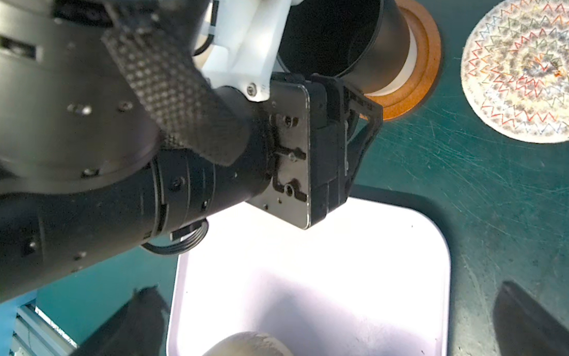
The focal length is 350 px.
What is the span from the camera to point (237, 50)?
168 mm

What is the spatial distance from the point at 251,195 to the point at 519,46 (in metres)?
0.223

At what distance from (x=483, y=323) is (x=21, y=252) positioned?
0.909 ft

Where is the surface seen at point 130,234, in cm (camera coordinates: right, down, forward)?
(-5.3, 1.7, 13.5)

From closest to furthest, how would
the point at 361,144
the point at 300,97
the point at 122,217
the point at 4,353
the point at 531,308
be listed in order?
1. the point at 531,308
2. the point at 122,217
3. the point at 300,97
4. the point at 361,144
5. the point at 4,353

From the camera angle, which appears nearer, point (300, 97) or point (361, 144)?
point (300, 97)

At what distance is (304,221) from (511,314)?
92 mm

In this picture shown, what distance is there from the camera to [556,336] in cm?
7.4

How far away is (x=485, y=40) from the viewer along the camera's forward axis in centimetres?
24.6

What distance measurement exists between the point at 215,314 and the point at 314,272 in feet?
0.469

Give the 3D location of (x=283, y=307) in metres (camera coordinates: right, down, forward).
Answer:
(0.002, 0.115, 0.373)

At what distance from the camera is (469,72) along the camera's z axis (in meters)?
0.254

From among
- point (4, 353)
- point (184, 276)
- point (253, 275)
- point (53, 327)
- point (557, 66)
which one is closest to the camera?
point (557, 66)

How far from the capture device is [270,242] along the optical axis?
0.384 metres

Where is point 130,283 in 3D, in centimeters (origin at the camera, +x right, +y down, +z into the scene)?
(-20.7, 12.9, 53.9)

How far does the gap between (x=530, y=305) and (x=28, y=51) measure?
0.120 m

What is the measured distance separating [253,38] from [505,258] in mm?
228

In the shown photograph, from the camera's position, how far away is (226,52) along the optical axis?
0.167 meters

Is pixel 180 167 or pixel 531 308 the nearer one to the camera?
pixel 531 308

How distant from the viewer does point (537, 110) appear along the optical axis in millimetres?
228

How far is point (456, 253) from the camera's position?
0.272m

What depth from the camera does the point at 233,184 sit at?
0.160 m

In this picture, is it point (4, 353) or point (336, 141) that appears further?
point (4, 353)
